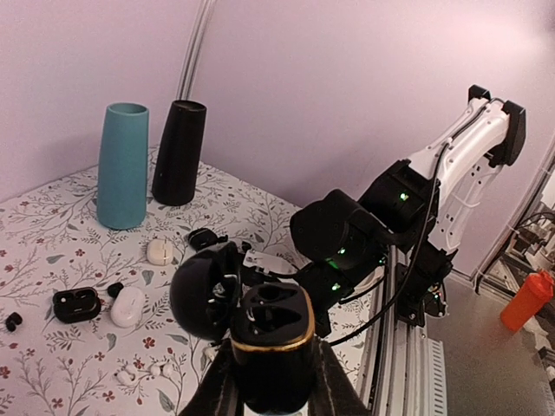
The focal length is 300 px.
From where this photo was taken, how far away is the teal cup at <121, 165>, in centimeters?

around 42.8 cm

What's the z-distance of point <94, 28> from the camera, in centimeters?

around 45.4 cm

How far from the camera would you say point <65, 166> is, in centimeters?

around 55.3 cm

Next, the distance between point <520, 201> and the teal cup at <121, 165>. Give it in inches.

around 35.9 in

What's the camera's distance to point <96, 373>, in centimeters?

around 26.2 cm

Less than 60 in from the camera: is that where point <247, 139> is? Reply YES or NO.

YES

